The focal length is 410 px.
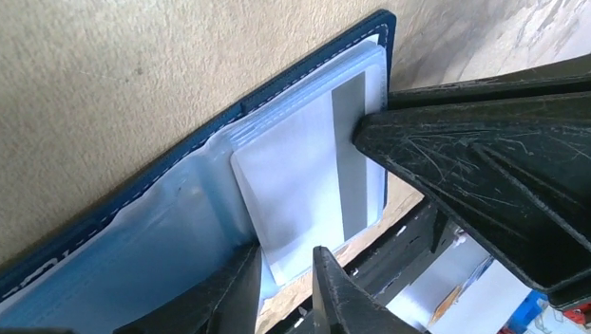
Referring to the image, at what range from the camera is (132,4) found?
0.07 metres

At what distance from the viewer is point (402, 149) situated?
0.13 meters

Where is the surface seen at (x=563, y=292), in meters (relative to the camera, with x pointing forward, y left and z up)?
(0.125, -0.086, -0.040)

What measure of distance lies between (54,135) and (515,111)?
0.370 feet

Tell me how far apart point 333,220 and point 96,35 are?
114 millimetres

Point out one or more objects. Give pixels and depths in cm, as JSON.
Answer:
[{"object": "pale card", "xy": [303, 187], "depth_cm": 14.0}]

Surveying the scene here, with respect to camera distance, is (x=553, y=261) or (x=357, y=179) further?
(x=357, y=179)

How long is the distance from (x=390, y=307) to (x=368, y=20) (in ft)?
0.99

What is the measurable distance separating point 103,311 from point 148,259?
1.8 cm

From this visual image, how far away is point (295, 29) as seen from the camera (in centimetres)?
10.5

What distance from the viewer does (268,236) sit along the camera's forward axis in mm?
142

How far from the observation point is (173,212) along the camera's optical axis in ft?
0.35

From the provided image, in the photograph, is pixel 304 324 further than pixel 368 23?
Yes

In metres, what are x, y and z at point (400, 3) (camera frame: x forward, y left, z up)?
(0.129, -0.033, 0.051)

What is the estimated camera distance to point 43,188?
82 millimetres

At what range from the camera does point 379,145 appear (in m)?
0.14

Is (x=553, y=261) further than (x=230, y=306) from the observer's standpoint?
Yes

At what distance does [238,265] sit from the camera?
4.62 inches
